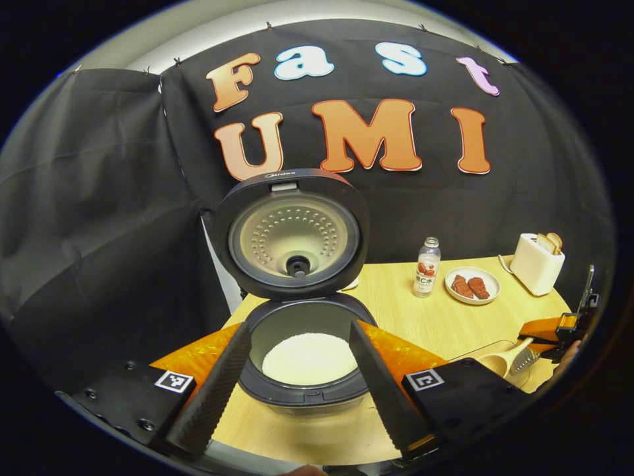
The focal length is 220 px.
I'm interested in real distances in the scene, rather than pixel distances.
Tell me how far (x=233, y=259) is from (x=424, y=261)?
1.510ft

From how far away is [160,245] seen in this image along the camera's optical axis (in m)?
0.70

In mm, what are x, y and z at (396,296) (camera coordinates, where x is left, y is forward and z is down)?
(-241, 581, 196)

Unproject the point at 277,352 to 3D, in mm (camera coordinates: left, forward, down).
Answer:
(73, 354, 254)

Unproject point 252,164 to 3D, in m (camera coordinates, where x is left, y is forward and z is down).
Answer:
(0.264, 0.809, -0.350)

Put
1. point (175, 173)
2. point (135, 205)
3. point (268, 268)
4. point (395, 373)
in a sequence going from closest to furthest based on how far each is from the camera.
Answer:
point (395, 373) → point (268, 268) → point (135, 205) → point (175, 173)

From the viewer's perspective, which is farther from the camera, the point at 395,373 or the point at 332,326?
the point at 332,326

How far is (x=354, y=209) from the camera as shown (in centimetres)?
27.5

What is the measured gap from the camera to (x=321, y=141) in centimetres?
68.7

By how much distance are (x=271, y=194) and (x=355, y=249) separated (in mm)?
166

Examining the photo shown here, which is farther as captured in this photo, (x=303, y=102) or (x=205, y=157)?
(x=205, y=157)

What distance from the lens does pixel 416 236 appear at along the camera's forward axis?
745 mm

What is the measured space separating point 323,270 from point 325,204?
145 millimetres

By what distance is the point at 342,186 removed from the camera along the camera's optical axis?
24.9cm

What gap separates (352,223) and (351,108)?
57.2cm

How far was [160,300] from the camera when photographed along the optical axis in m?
0.66

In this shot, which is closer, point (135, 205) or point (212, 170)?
point (135, 205)

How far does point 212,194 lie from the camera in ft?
3.16

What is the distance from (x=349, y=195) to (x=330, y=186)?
27mm

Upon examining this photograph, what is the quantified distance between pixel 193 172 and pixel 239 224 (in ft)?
2.87

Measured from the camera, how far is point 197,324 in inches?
34.79

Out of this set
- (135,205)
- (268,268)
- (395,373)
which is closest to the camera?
(395,373)

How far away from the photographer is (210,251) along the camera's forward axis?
3.542 feet
